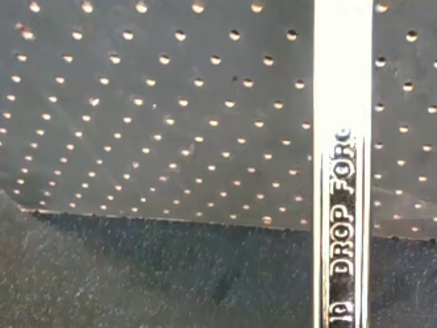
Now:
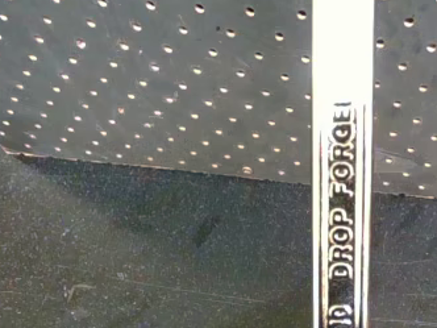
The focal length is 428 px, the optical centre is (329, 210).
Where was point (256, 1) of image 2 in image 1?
[274, 50]
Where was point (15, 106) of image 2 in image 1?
[29, 164]
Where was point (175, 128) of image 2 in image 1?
[192, 180]
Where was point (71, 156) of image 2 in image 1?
[86, 211]
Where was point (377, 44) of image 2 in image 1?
[403, 85]
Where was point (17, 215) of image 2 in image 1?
[31, 275]
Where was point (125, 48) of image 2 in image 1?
[139, 103]
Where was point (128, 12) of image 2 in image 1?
[141, 67]
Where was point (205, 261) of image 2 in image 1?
[226, 320]
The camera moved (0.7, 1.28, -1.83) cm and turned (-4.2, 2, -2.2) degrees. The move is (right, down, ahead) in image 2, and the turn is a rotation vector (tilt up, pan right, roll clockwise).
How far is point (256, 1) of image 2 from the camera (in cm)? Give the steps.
Same point in image 1: (274, 50)
Lens distortion: small
Without the rotation = (274, 50) rotated by (4.2, -2, 2.2) degrees = (264, 10)
Disparity in y = 10 - 1 = 9 px, too small to triangulate
Depth by eye ≈ 20.7 cm
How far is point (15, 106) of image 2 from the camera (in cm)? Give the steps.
Same point in image 1: (29, 164)
Lens distortion: too large to triangulate
Depth by eye ≈ 30.2 cm
